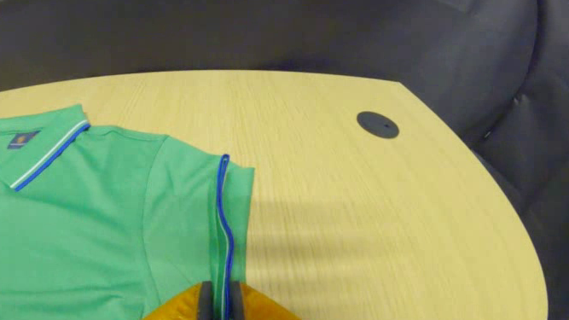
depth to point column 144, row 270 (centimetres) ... 14
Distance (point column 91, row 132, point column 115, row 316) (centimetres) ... 20
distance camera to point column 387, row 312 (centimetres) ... 14
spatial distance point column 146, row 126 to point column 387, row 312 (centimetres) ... 27
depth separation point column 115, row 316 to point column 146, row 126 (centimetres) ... 13
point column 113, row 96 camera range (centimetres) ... 28
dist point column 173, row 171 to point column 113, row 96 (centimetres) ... 18
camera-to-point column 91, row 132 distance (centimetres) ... 22
